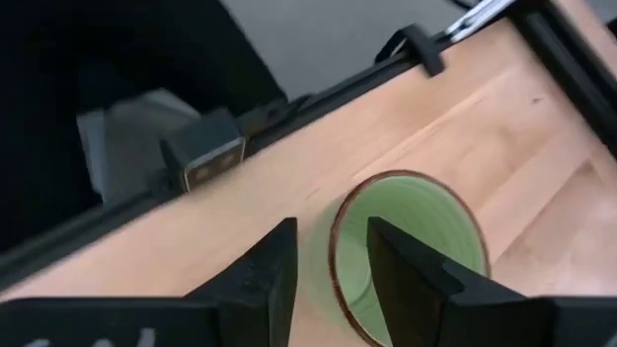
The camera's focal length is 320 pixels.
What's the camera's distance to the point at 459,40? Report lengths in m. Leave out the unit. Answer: 0.361
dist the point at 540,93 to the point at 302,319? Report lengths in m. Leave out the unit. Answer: 0.377
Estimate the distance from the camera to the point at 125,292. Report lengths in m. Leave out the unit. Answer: 0.193
